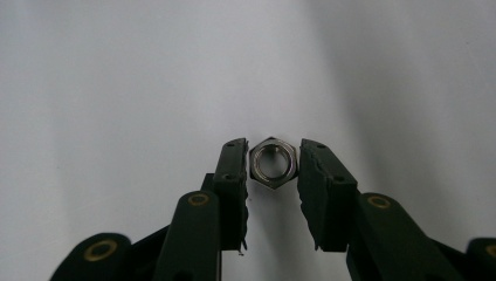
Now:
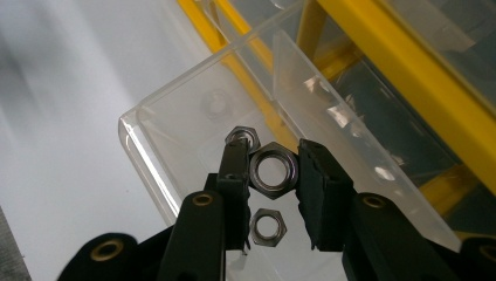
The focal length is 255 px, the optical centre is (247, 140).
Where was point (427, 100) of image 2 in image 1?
moved
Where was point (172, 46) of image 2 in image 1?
out of view
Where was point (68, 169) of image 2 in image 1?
[126, 111]
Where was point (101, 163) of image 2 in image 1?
[202, 121]
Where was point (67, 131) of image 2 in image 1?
[141, 28]
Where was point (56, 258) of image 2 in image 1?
out of view
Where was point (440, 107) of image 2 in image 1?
moved
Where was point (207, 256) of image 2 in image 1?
on the gripper
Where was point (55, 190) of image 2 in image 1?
[88, 150]
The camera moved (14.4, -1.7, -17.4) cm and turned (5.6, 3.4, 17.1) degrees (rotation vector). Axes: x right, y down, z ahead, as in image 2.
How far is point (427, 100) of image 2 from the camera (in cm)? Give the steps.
Match in image 1: it moved, so can't triangulate
Depth: about 7.8 cm
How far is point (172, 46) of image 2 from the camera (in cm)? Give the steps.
Match in image 1: out of view, so can't triangulate
Depth: about 33.5 cm
